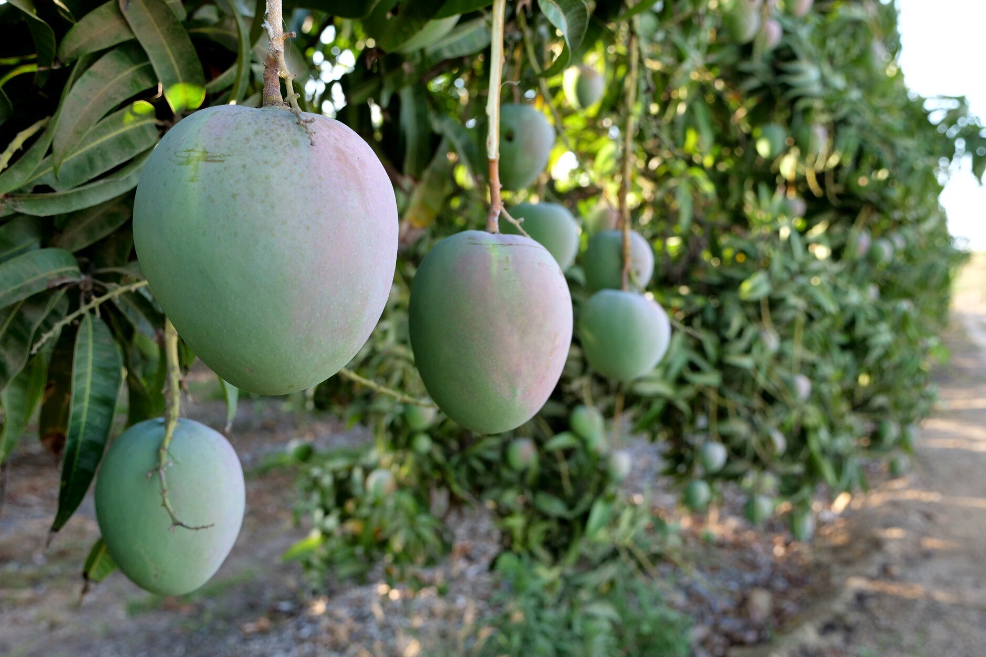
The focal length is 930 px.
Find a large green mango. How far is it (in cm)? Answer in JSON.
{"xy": [267, 243], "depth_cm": 39.0}
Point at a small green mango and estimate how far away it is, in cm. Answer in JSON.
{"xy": [187, 495], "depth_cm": 58.2}
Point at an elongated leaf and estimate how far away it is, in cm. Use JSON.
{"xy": [89, 412], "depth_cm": 61.3}
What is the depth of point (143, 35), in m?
0.553
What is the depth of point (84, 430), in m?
0.613
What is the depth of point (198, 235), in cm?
39.2
